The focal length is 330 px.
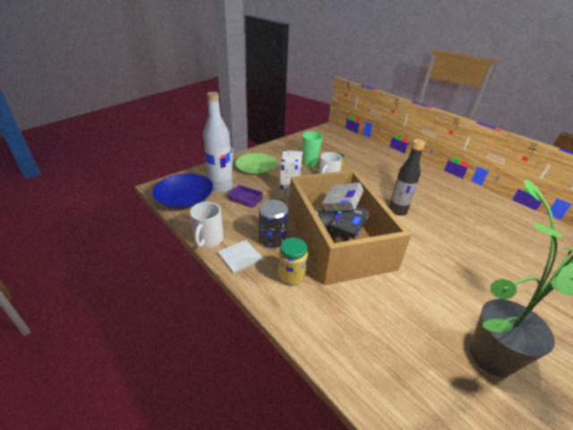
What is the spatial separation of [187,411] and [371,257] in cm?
92.8

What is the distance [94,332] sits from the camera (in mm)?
1420

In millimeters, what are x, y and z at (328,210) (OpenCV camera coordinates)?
(111, -11, 878)

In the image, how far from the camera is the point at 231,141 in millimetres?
2215

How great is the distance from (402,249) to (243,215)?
45.5 cm

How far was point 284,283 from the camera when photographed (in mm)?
778

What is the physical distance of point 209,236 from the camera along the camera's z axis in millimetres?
842

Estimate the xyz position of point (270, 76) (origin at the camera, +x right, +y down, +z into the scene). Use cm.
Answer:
(-11.6, -102.4, 244.3)

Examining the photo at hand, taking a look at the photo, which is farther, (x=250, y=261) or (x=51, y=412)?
(x=51, y=412)

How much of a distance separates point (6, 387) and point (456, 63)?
296.7cm

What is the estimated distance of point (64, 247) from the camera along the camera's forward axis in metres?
1.81

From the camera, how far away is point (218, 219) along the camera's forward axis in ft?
2.73

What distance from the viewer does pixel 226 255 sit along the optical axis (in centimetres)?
83.3

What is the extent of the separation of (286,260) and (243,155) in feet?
2.00

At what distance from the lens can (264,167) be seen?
120.1 centimetres

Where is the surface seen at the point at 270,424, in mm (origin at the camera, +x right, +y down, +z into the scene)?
(-56, 741, 1171)

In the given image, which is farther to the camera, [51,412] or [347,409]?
[51,412]

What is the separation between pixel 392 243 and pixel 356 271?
4.21 inches

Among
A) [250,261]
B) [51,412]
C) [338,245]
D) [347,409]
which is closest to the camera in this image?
[347,409]

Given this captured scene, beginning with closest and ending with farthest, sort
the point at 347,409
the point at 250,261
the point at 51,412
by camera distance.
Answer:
the point at 347,409
the point at 250,261
the point at 51,412

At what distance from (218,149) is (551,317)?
0.93 meters

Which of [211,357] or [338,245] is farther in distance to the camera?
[211,357]

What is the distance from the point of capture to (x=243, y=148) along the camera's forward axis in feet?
7.53
